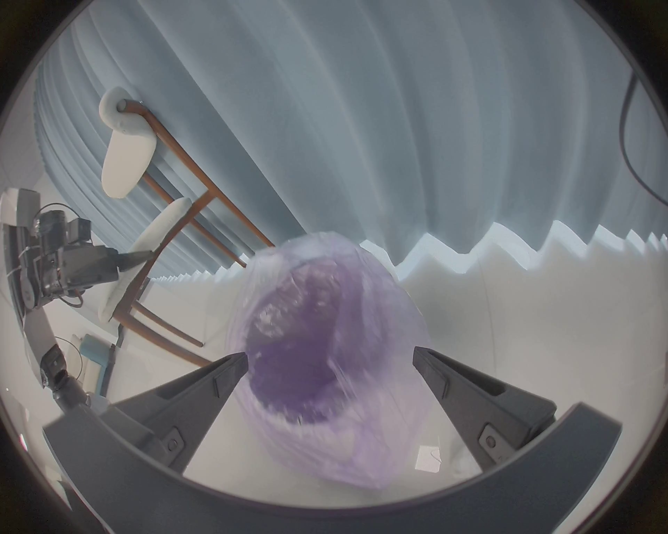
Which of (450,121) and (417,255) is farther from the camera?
(417,255)

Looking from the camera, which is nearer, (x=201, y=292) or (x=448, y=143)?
(x=448, y=143)

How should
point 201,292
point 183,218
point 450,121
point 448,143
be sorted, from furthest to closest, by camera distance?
point 201,292 → point 183,218 → point 448,143 → point 450,121

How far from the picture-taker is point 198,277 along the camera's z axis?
1.03m

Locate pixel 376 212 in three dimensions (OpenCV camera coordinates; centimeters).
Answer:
(9.2, -11.3, 36.2)

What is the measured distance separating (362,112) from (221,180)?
1.247ft

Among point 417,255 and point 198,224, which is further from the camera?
point 198,224

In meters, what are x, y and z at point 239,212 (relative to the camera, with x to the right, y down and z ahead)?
(-0.256, -0.150, 0.451)

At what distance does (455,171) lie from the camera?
26.5 cm

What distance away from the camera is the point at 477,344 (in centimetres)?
29.1

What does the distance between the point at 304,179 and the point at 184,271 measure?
124.5cm

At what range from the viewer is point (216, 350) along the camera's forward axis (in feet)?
1.99

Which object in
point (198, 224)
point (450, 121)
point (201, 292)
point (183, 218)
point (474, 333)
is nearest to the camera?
point (450, 121)

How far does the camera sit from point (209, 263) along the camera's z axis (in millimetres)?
842

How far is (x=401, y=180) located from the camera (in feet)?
1.00

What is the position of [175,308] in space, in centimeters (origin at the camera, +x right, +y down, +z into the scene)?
(-107.8, 28.6, 97.1)

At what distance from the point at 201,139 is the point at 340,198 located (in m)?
0.39

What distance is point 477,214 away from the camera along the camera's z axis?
0.963 feet

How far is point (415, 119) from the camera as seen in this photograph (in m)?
0.24

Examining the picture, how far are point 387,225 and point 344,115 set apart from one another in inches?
8.93

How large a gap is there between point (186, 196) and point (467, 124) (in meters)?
0.79

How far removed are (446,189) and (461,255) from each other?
18.6cm

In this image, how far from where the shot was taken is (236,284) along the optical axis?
804 mm
